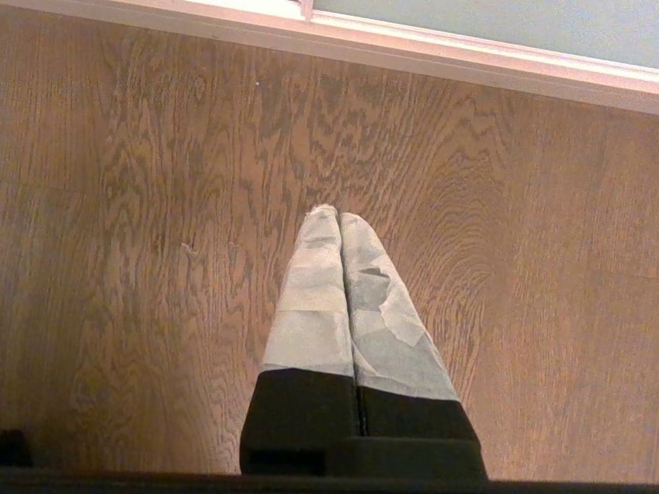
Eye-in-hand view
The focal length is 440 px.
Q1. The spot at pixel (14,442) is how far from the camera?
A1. roughly 21in

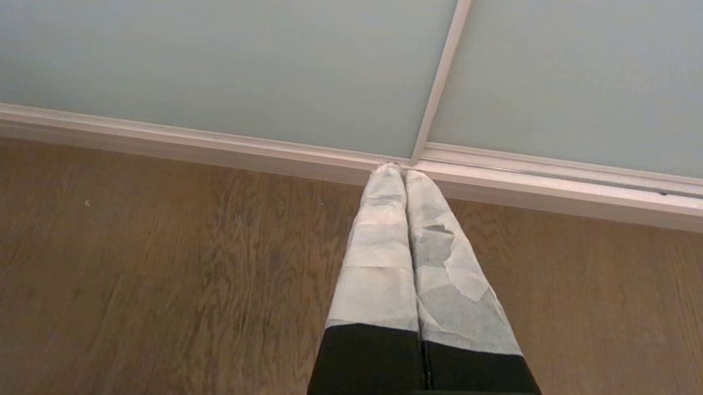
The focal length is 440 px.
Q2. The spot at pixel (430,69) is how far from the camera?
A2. roughly 22in

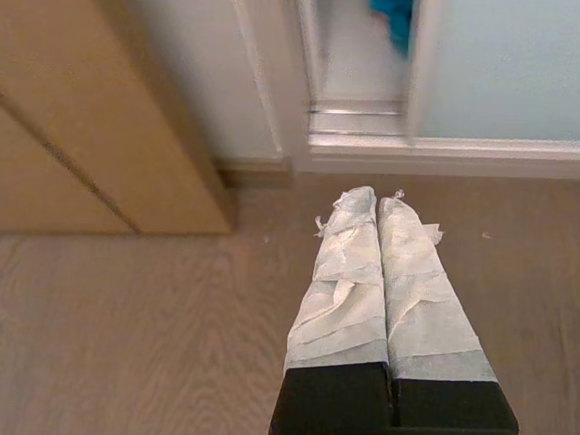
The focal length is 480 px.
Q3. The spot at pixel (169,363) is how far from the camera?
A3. roughly 29in

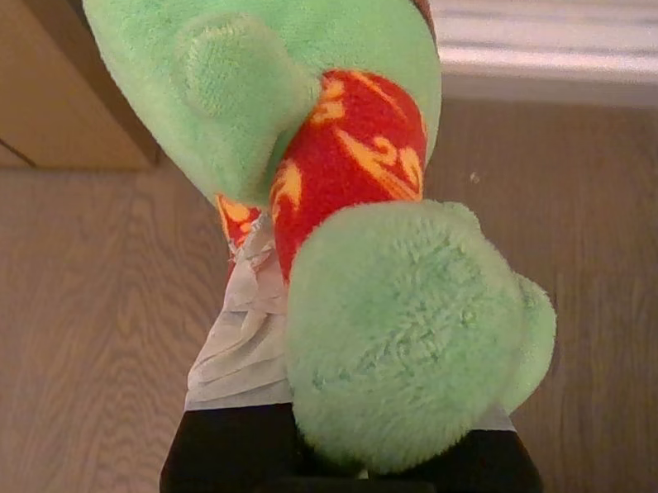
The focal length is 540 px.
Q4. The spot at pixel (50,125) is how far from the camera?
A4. roughly 21in

